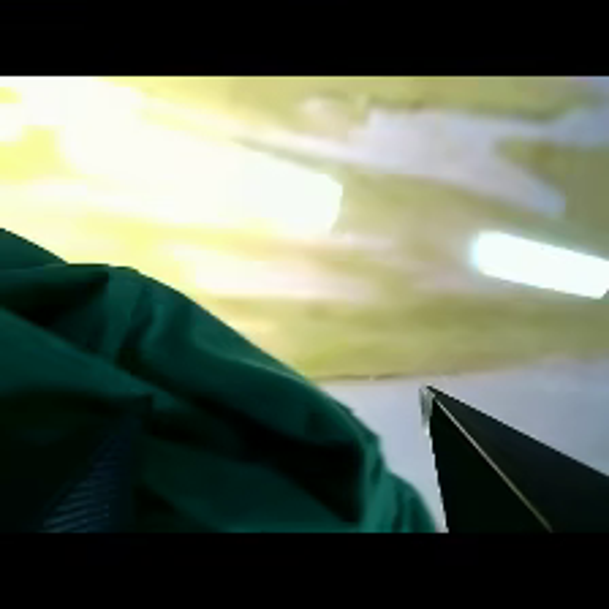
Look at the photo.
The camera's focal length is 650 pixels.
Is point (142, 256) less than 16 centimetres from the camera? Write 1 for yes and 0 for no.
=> 0
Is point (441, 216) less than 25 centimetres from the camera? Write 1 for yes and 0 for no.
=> 0
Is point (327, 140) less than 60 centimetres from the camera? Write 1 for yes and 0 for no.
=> 1
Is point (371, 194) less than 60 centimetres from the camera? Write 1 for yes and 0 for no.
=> 1
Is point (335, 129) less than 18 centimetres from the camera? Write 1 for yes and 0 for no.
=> 0
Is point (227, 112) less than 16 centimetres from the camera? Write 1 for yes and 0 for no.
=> 0
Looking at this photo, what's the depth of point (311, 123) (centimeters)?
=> 27.8 centimetres
